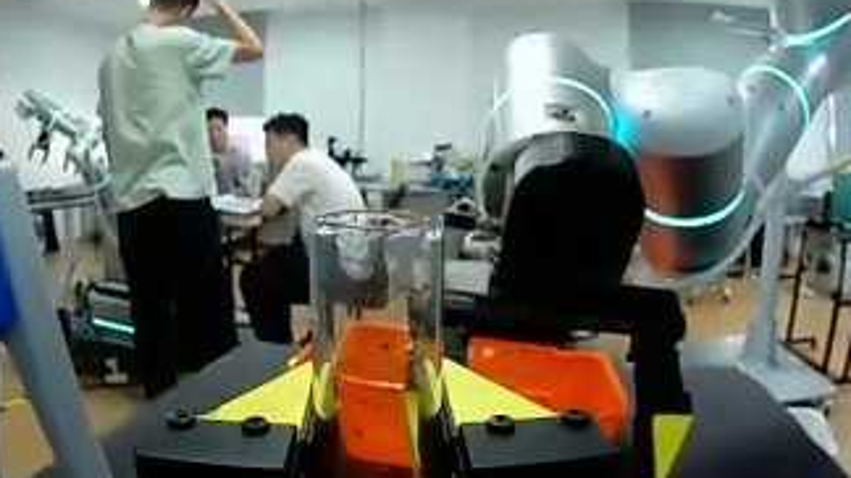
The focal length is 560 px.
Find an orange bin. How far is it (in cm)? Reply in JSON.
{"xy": [374, 353], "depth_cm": 10.2}
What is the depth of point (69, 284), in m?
3.410
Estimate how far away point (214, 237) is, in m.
1.844
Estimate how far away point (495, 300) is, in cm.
28.0
